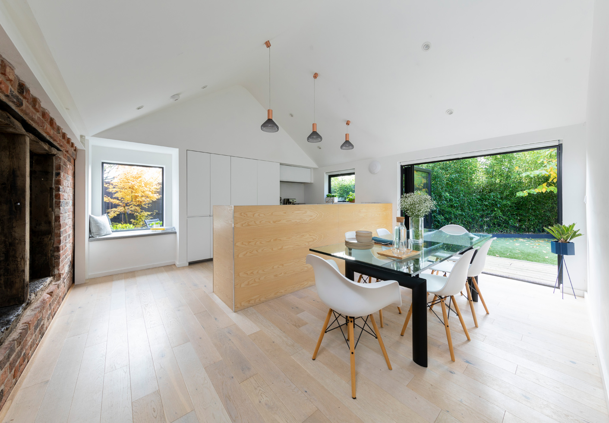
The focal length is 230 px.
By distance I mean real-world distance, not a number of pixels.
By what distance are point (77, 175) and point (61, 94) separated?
1635 millimetres

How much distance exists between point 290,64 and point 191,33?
2.09 m

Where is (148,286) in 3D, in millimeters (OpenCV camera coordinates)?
(-2105, 1009, 3096)

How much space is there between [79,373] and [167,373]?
0.59 meters

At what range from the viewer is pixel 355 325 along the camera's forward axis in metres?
2.11

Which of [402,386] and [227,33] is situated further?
[227,33]

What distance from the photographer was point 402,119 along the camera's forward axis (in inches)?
146

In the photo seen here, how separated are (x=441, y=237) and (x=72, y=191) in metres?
4.79

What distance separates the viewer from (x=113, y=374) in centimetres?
152

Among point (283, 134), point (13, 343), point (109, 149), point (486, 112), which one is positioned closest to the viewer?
point (13, 343)

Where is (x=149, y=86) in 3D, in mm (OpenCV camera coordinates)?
(-1652, -1324, 2443)

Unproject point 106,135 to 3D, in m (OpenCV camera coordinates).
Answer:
(-2.90, -1.11, 3.38)

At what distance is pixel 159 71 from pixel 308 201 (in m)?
4.74

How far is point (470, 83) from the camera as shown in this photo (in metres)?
2.79

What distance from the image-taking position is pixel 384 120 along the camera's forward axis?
388 centimetres

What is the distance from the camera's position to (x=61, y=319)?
7.23 feet

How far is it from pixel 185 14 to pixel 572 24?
10.6 ft

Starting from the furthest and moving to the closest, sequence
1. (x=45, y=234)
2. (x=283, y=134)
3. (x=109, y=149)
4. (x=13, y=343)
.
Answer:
(x=283, y=134)
(x=109, y=149)
(x=45, y=234)
(x=13, y=343)

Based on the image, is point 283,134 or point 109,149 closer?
point 109,149

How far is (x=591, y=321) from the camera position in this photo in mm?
2129

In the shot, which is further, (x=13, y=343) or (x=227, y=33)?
(x=227, y=33)

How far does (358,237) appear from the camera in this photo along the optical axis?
224 cm

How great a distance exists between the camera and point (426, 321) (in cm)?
158
